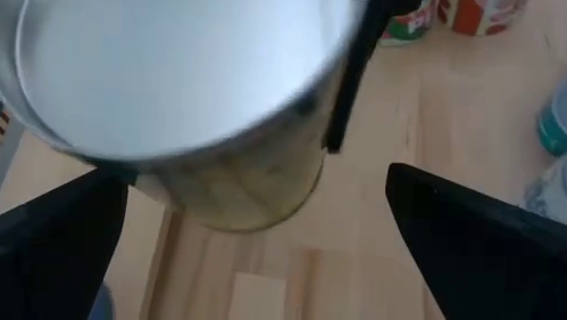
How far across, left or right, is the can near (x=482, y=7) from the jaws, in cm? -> 17.6 cm to the right.
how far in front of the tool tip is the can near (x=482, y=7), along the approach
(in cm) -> 18.8 cm.
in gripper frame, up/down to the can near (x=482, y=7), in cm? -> 4.0 cm up.
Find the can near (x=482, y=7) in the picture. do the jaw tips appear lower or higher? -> Lower.
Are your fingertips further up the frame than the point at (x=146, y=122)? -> No.
